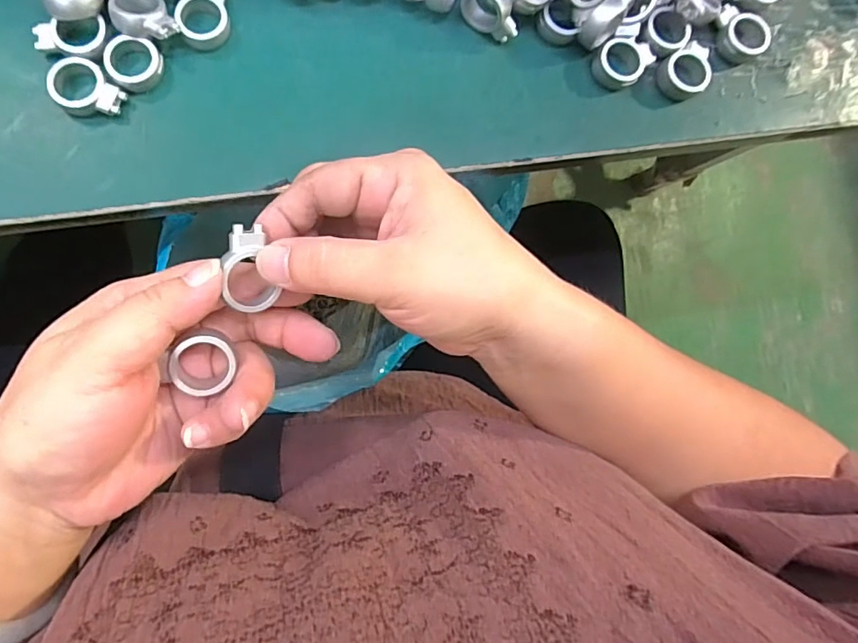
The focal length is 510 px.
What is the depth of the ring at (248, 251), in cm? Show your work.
Edges: (254, 223), (254, 313)
Physical size ~ 3.5 cm
Size in pixels = 313 - 223 = 90 px
Depth = focal length * physical size / size in pixels = 510 * 3.5 / 90 = 19.8 cm
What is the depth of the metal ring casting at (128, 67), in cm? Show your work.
Edges: (99, 67), (164, 67)
Physical size ~ 3.2 cm
Size in pixels = 164 - 99 = 65 px
Depth = focal length * physical size / size in pixels = 510 * 3.2 / 65 = 25.1 cm
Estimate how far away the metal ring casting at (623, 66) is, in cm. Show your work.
Edges: (642, 43), (604, 87)
Physical size ~ 3.2 cm
Size in pixels = sqrt((642 - 604)**2 + (87 - 43)**2) = 58 px
Depth = focal length * physical size / size in pixels = 510 * 3.2 / 58 = 28.1 cm
